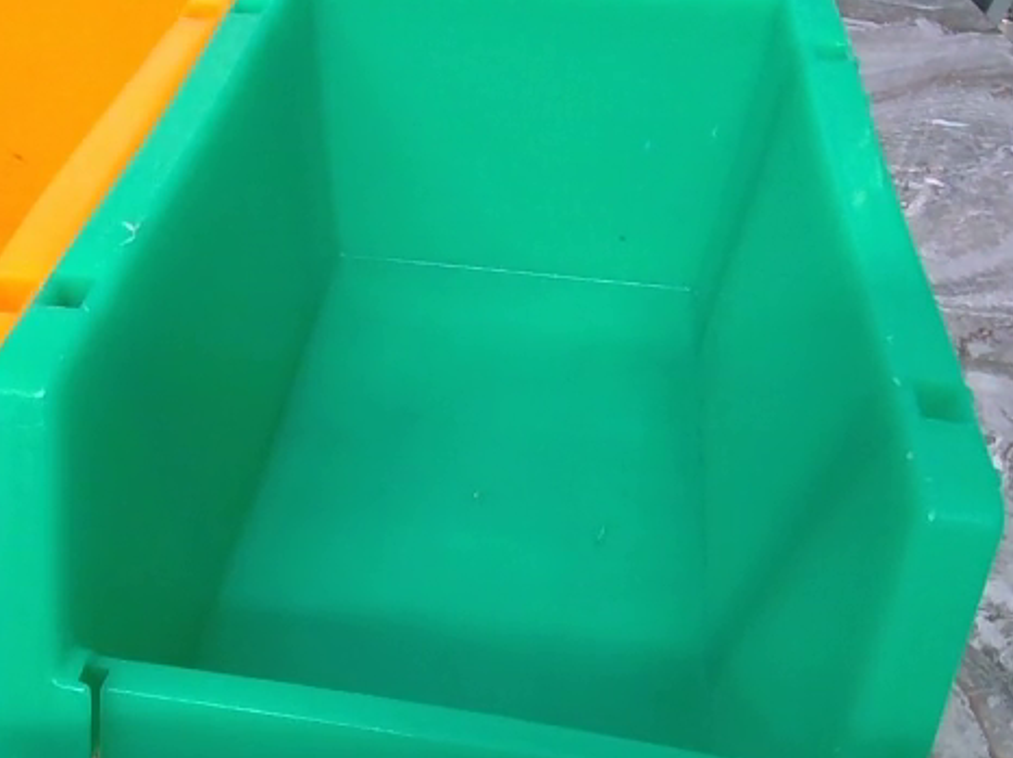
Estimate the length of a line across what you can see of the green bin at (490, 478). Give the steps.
Actual span ≈ 12.1 cm
Edges: (15, 329), (1000, 515)
Span in the image = √((1000 - 15)² + (515 - 329)²) = 1002 px
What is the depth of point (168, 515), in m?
0.143
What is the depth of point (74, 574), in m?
0.113
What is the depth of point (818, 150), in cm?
14.0
